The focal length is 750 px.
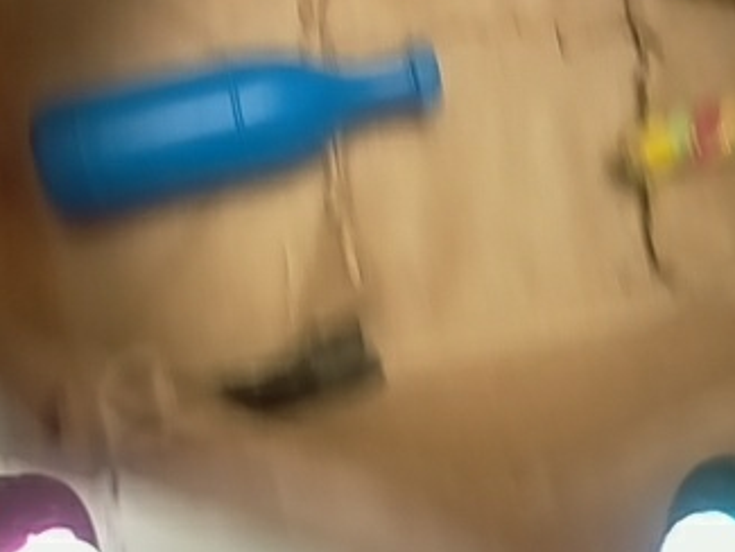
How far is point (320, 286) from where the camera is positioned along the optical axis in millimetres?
205

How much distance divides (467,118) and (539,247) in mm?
42

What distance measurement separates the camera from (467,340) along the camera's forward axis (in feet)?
0.685

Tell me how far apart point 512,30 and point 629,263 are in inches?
2.98

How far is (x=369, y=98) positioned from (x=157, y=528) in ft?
0.427

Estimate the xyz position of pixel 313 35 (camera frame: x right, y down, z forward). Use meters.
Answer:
(-0.015, -0.067, 0.207)

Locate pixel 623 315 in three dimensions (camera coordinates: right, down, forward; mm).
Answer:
(73, 11, 214)

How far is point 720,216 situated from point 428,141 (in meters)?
0.090

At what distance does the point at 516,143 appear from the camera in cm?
21.4

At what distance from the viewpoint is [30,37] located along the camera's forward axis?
0.191 metres

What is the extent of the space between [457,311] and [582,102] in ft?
0.234

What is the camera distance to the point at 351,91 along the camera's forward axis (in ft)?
0.662

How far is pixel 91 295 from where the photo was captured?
196mm

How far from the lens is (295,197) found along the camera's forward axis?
205mm

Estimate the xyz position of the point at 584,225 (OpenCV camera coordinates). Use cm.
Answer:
(6.3, -1.5, 21.5)

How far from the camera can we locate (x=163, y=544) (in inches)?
7.90

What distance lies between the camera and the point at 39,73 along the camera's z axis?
0.629ft

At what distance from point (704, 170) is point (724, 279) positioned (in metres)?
0.033
